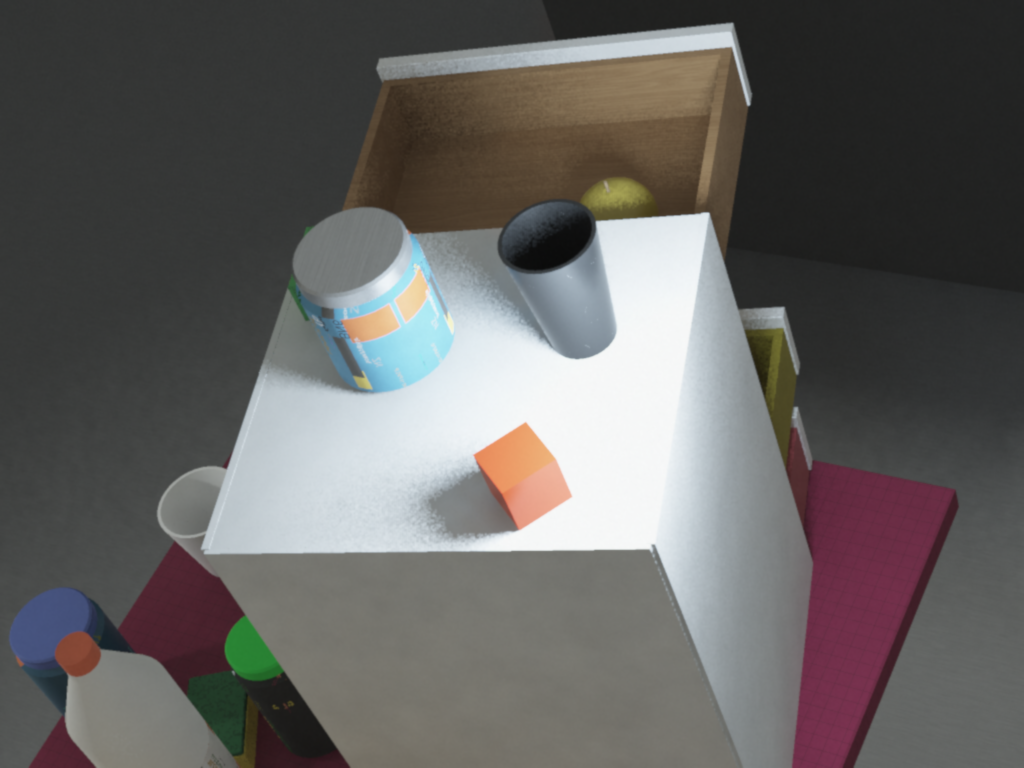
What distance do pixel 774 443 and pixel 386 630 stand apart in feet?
1.276

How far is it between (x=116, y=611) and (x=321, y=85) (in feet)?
3.857

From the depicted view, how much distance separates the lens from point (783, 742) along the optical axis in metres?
1.574

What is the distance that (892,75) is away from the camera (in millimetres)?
2696

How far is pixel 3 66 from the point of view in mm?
4077

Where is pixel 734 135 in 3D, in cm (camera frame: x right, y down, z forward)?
(17.3, -19.4, 154.1)

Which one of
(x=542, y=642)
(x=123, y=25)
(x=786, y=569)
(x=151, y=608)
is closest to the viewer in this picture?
(x=542, y=642)

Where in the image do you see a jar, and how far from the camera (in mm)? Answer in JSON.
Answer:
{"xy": [372, 299], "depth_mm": 1311}

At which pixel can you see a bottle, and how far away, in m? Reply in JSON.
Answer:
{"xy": [132, 711], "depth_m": 1.506}

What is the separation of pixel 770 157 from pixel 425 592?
1.747 m

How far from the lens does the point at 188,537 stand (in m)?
1.833

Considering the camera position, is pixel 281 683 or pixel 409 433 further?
pixel 281 683

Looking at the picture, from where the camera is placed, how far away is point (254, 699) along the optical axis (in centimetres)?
167.3

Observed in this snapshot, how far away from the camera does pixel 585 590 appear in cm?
128.1

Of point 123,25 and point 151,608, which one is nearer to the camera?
point 151,608

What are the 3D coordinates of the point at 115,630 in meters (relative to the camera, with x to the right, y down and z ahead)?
(-0.352, 0.219, 1.757)

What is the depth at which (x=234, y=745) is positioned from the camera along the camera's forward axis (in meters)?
1.732

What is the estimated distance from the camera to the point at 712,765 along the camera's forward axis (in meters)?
1.436

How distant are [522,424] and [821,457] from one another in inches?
64.34
